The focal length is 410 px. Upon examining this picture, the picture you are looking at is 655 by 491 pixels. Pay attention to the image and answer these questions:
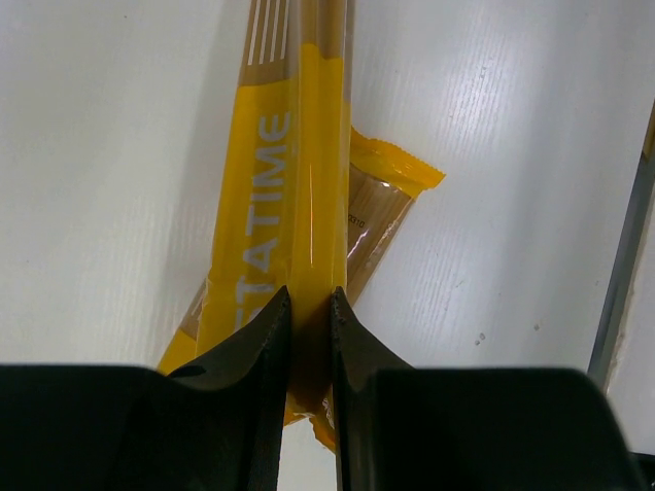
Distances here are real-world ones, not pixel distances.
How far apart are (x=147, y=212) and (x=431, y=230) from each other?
0.567 feet

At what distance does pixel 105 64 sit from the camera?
22.9cm

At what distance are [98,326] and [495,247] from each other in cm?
25.2

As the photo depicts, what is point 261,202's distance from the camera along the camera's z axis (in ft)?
0.552

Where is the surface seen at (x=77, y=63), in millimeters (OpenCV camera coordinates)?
(-141, -103, 227)

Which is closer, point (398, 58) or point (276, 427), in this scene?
point (276, 427)

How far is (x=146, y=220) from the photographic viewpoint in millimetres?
238

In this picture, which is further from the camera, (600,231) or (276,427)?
(600,231)

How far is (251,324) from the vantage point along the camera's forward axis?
106mm

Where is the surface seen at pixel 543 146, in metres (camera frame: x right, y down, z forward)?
(0.140, -0.064, 0.261)

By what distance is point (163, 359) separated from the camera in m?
0.232

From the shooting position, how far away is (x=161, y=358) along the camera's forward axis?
24.4 centimetres

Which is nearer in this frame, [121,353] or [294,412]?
[294,412]

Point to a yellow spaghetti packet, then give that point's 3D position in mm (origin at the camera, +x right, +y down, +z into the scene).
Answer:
[317, 152], at (-3, -33, 145)

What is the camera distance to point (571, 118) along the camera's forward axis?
10.30 inches

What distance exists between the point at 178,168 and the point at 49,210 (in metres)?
0.077

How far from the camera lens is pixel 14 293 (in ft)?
0.761

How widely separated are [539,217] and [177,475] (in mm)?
272

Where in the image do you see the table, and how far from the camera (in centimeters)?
(122,152), 23.3 centimeters
